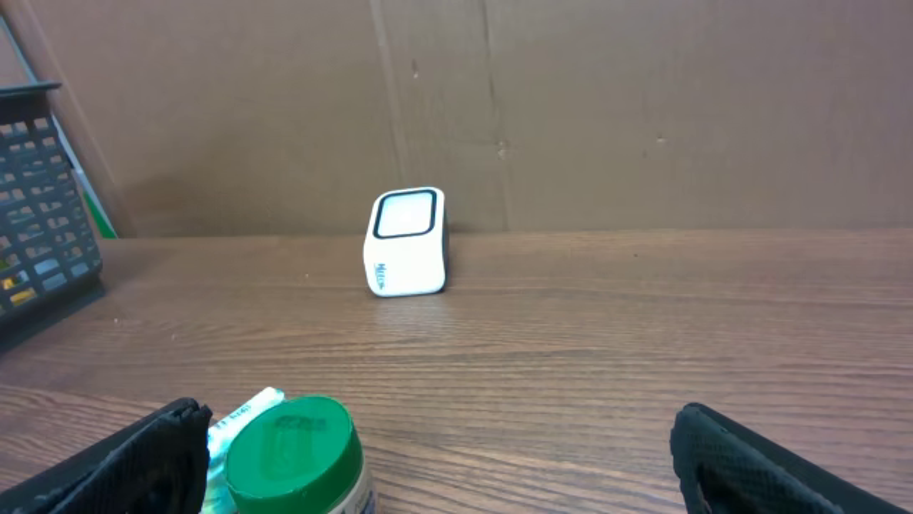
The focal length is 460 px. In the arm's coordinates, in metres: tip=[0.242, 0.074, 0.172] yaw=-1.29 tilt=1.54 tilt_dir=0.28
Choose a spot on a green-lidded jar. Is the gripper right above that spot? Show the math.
Green-lidded jar: at (296, 470)
Where the gripper would land: below the image
Gap right in the image ≈ -0.091 m
Gap up in the image ≈ 0.081 m
Image right, in the arm's axes = (cos(yaw), sin(yaw)) = (cos(-1.29), sin(-1.29)) = (0.277, -0.961)
Image up, in the arm's axes = (-sin(yaw), cos(yaw)) = (0.961, 0.277)
Move = gap right × image right + gap up × image up = -0.091 × (0.277, -0.961) + 0.081 × (0.961, 0.277) = (0.053, 0.110) m
Goal = tip + move = (0.242, 0.074) + (0.053, 0.110) = (0.295, 0.184) m
Length of the move = √(0.053² + 0.110²) = 0.122 m
Lined up (within 0.02 m)? 0.122 ≥ 0.02, so no
